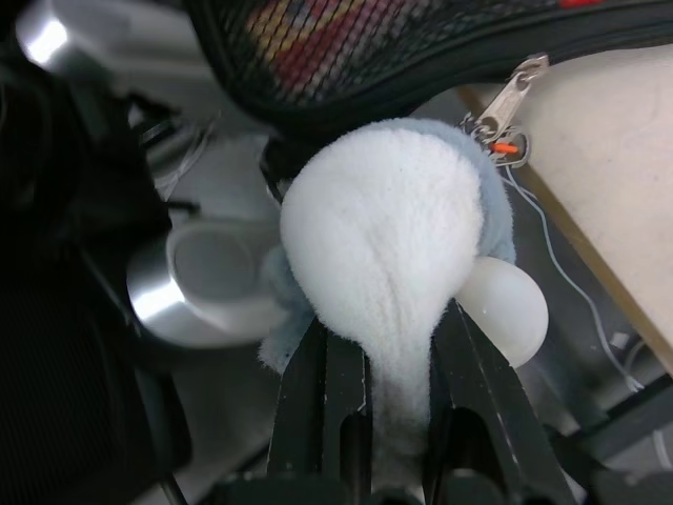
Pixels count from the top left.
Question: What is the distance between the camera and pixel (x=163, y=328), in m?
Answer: 0.266 m.

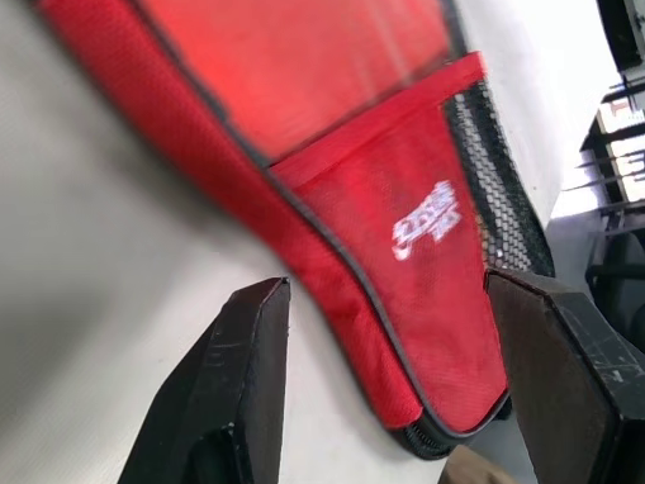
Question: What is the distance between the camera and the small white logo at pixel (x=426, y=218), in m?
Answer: 0.200 m.

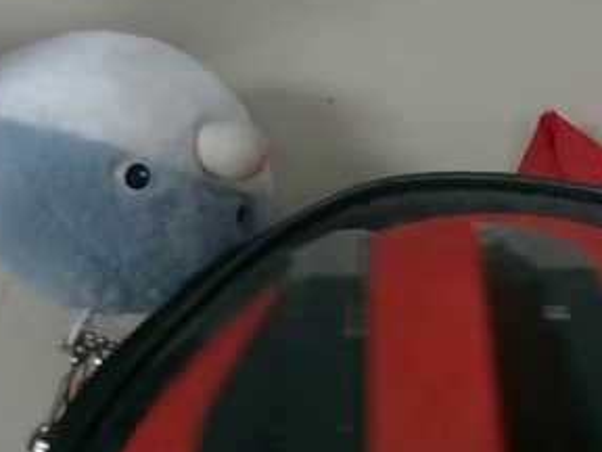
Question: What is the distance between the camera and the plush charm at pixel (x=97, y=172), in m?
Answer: 0.176 m.

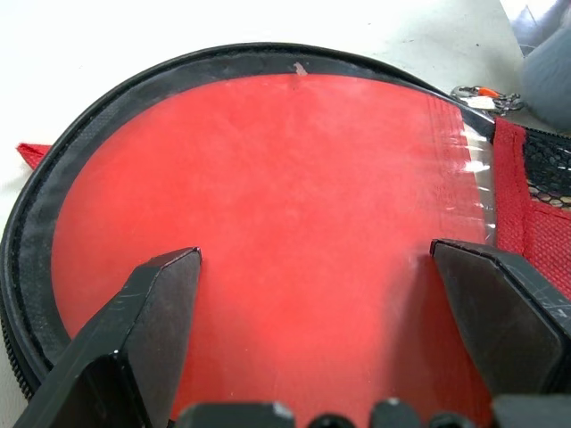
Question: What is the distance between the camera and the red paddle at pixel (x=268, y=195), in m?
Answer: 0.121 m.

